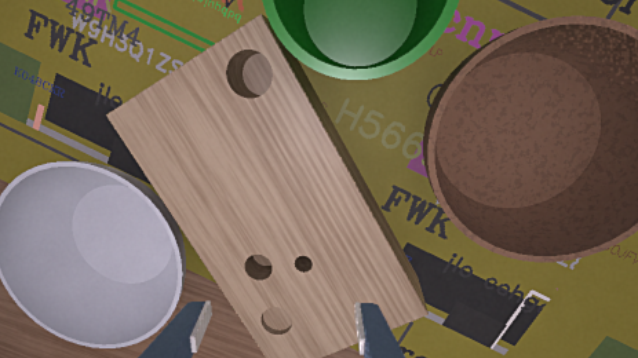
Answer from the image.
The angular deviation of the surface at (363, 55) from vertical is 90 deg.
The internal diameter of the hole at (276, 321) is 1.7 centimeters.
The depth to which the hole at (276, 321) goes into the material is 0.4 centimeters.
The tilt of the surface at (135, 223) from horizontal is 0 deg.
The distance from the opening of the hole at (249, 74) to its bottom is 2.5 centimeters.
